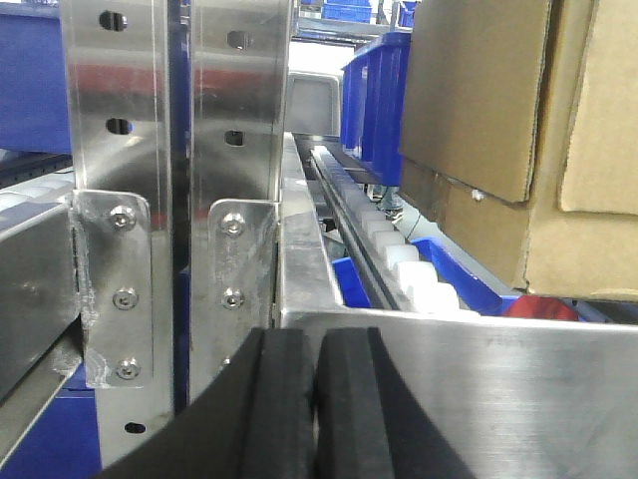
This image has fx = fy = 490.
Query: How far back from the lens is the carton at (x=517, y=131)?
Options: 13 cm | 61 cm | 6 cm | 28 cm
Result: 28 cm
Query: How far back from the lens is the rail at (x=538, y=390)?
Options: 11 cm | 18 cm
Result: 18 cm
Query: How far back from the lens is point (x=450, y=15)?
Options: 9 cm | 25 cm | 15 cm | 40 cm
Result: 40 cm
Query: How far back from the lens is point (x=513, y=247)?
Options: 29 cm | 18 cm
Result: 29 cm
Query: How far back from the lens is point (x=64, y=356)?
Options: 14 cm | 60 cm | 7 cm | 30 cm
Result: 30 cm
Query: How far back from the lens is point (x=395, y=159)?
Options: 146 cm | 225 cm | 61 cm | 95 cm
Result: 61 cm
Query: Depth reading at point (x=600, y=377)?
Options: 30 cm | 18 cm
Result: 18 cm
